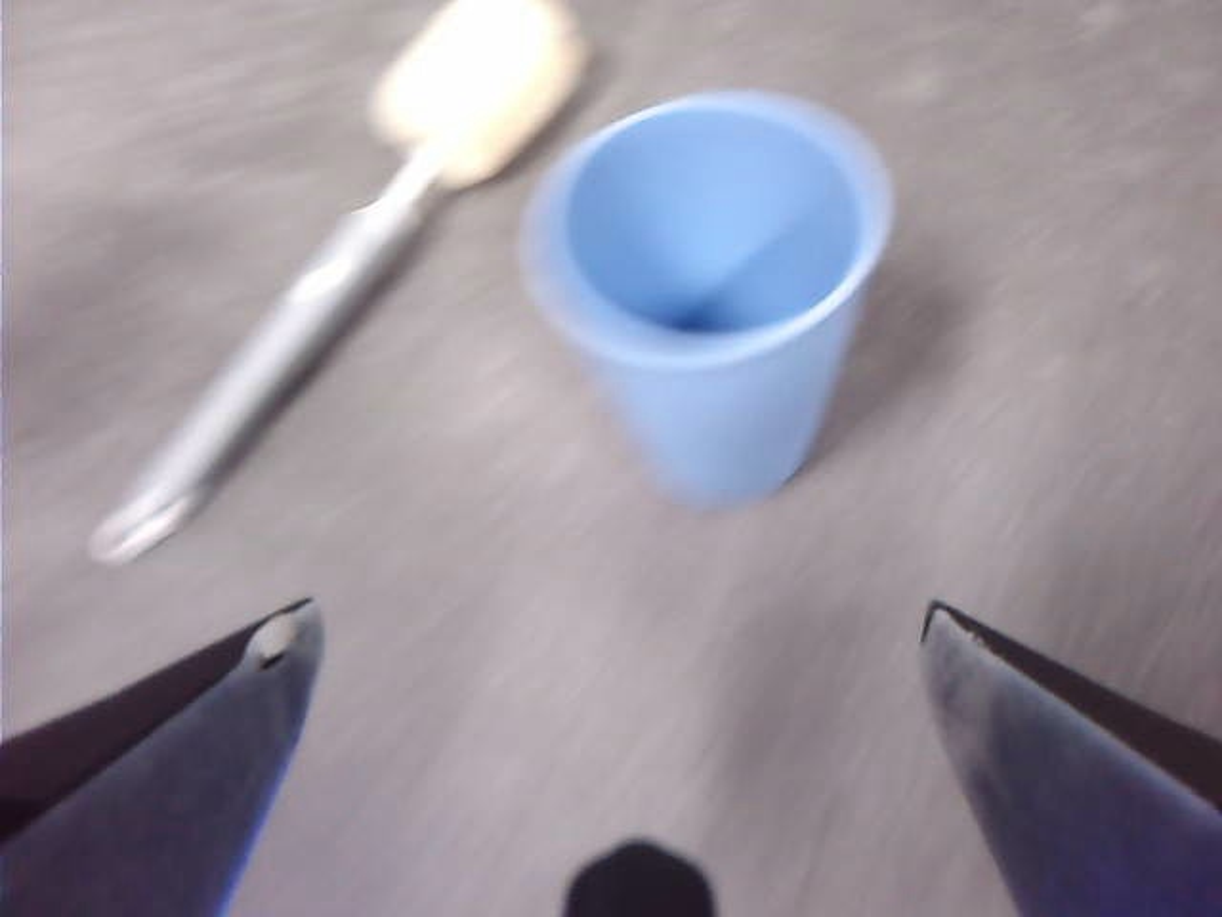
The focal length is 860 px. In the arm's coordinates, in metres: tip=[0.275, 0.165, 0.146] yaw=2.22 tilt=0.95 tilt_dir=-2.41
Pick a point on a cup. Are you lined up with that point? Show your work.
Cup: pixel (711, 287)
Going straight down, the gripper lands at: (674, 798)
Error right in the image ≈ 0.018 m
Error up in the image ≈ 0.141 m
Image right, in the arm's axes = (cos(yaw), sin(yaw)) = (cos(2.22), sin(2.22)) = (-0.605, 0.797)
Image up, in the arm's axes = (-sin(yaw), cos(yaw)) = (-0.797, -0.605)
Move = error right · image right + error up · image up = 0.018 · (-0.605, 0.797) + 0.141 · (-0.797, -0.605) = (-0.123, -0.071) m
Goal = tip + move = (0.275, 0.165) + (-0.123, -0.071) = (0.152, 0.094) m
Length of the move = √((-0.123)² + (-0.071)²) = 0.142 m
Lined up (within 0.02 m)? 0.142 ≥ 0.02, so no
